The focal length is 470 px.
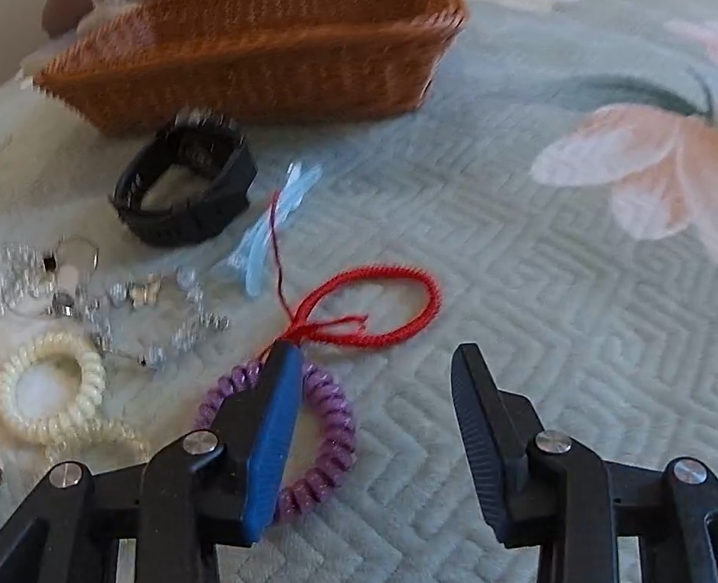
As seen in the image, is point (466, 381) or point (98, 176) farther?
point (98, 176)

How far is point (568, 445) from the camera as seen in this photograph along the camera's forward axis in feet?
0.235

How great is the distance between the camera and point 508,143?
23.4 cm

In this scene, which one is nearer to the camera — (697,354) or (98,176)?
(697,354)

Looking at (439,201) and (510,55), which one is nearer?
(439,201)

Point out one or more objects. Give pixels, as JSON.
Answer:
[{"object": "purple coil tie", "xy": [323, 459]}]

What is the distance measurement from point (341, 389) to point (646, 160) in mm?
203

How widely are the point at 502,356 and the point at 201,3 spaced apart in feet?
1.276

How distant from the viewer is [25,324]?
0.608ft

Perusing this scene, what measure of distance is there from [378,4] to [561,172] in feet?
0.753

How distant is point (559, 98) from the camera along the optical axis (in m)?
0.264

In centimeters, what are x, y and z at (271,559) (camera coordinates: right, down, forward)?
(-2.6, 7.9, 11.9)

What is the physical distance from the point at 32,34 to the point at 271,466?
179.5 centimetres

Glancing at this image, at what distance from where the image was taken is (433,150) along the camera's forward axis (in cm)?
23.8

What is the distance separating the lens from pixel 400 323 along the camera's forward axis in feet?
0.550

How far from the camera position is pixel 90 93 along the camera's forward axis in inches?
9.70

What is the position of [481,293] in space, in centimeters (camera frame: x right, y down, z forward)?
(4.6, 0.1, 17.3)

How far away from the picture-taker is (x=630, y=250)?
177mm
